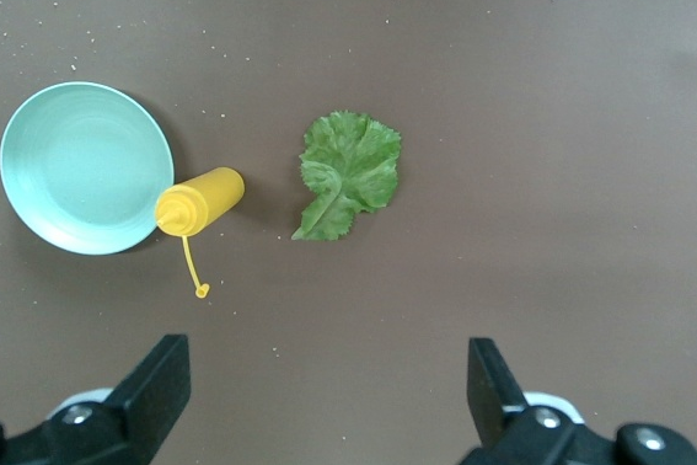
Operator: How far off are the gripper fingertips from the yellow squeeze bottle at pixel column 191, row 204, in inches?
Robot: 11
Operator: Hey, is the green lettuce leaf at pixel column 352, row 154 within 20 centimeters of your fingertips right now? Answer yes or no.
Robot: No
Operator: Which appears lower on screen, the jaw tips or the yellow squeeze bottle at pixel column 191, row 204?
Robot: The jaw tips
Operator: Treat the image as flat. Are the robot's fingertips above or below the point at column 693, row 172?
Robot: Below
